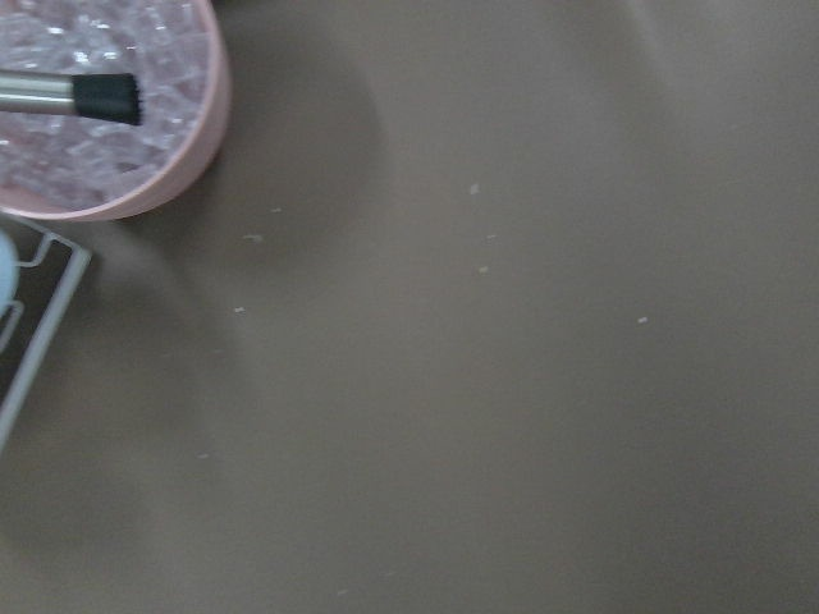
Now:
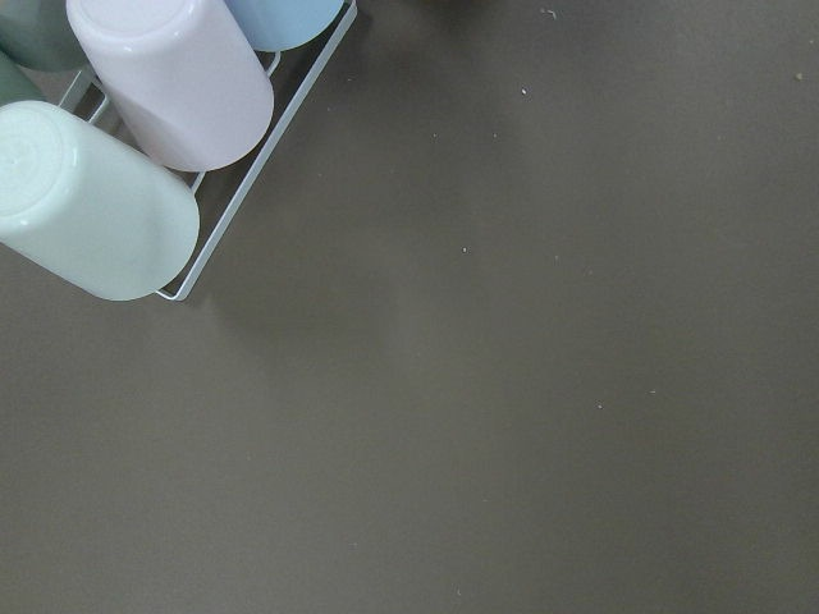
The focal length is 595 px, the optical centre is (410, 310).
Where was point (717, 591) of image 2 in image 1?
out of view
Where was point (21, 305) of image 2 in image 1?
out of view
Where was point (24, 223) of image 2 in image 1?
out of view
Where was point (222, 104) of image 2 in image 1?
out of view
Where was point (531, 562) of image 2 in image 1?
out of view
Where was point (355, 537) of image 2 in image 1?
out of view
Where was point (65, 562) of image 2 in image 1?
out of view
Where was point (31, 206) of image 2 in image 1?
out of view
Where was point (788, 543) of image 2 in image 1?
out of view
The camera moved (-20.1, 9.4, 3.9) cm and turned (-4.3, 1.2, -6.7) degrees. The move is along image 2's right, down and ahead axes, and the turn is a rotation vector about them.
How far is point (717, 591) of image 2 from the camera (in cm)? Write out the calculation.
In image 1: out of view, so can't triangulate
Estimated depth ≈ 38.2 cm
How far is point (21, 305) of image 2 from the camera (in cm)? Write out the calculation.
In image 1: out of view, so can't triangulate
Estimated depth ≈ 38.8 cm
